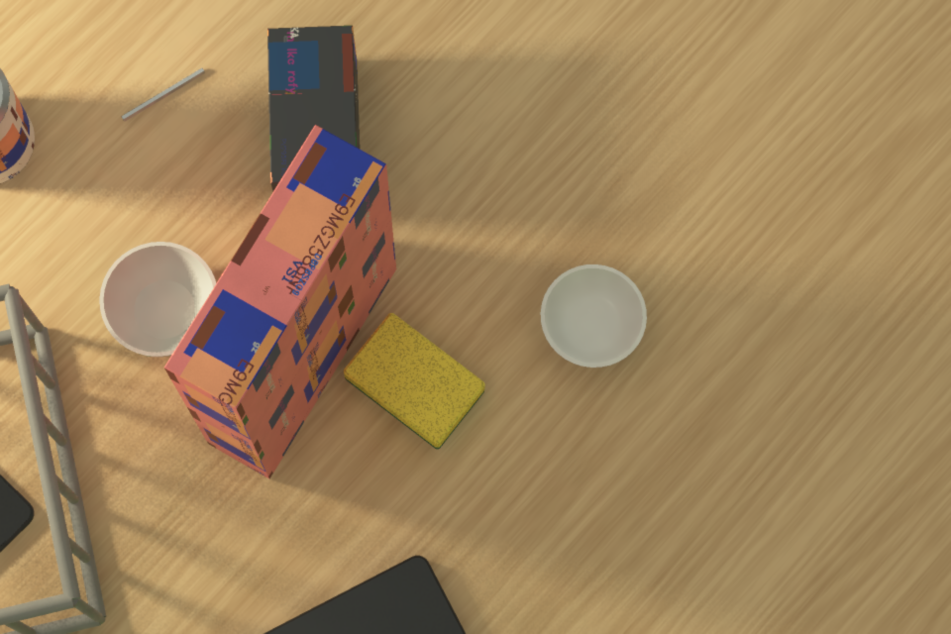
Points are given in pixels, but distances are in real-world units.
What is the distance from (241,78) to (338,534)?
0.370 m

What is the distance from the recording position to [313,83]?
167.3cm

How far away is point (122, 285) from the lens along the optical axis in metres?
1.697

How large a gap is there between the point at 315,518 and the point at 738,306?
0.362 meters

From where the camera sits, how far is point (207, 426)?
1587 millimetres

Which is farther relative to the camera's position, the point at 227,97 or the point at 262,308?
the point at 227,97

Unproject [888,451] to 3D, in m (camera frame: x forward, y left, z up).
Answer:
(1.688, -0.312, -0.102)

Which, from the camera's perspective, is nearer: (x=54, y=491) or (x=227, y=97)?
(x=54, y=491)

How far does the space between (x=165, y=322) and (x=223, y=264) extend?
64mm

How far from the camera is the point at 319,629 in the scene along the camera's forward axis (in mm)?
1640

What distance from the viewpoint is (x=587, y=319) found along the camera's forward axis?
67.20 inches

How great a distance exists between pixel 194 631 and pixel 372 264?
0.305 metres

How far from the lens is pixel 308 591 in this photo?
165.9 centimetres

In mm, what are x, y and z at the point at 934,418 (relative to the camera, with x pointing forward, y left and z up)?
(1695, -349, -77)

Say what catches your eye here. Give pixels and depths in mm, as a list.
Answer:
- box (310, 89): 1672 mm

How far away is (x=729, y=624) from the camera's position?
1656 millimetres

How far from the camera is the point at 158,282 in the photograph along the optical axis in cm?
171.1
